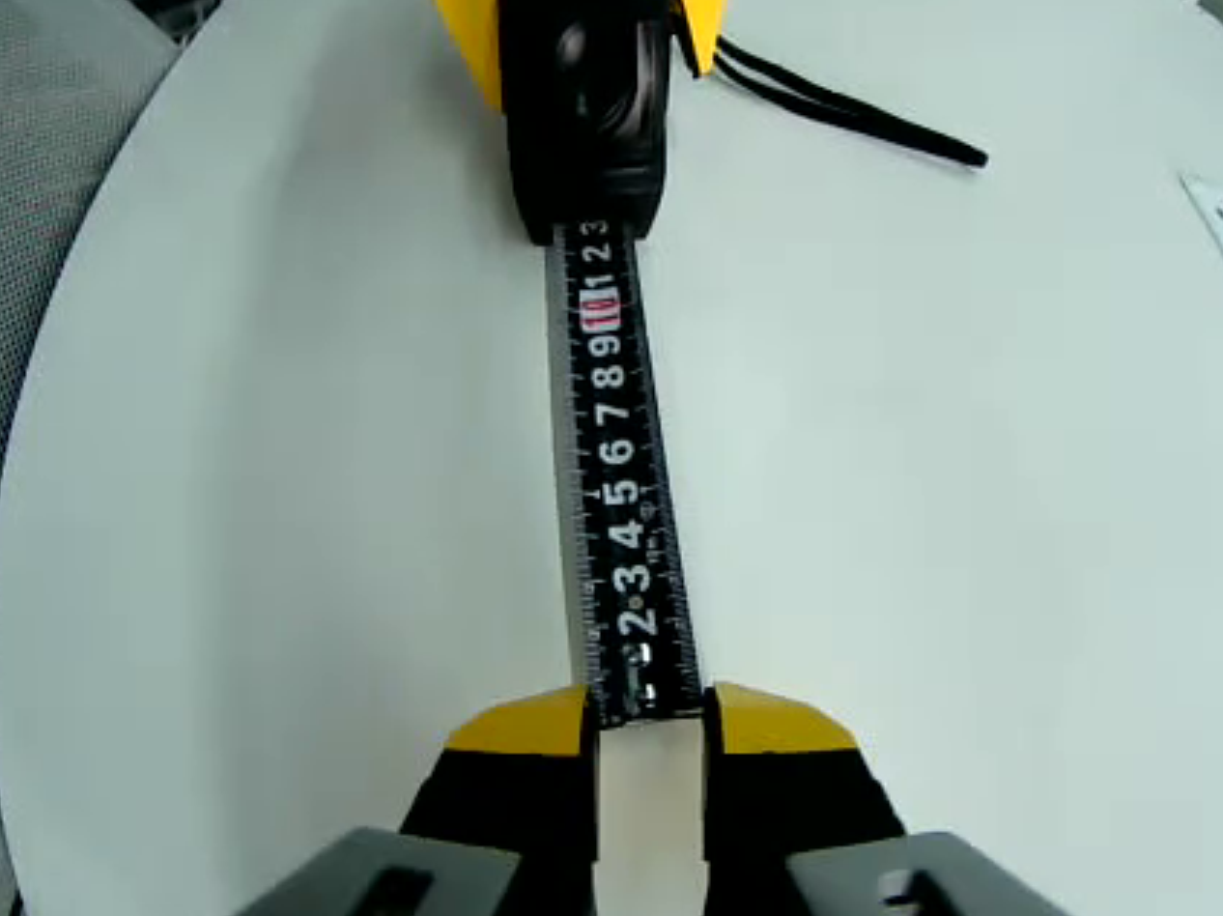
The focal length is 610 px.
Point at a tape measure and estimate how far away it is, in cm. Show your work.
Position in the image: (618, 497)
Edges: (560, 480), (663, 464)
Size in the image = √((663 − 560)² + (480 − 464)²) = 104 px
Actual size ≈ 2.4 cm
Distance from the camera = focal length × actual size ÷ size in the image = 610 × 2.4 ÷ 104 = 14.1 cm
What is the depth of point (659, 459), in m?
0.143
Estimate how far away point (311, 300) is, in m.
0.167
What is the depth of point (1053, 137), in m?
0.226
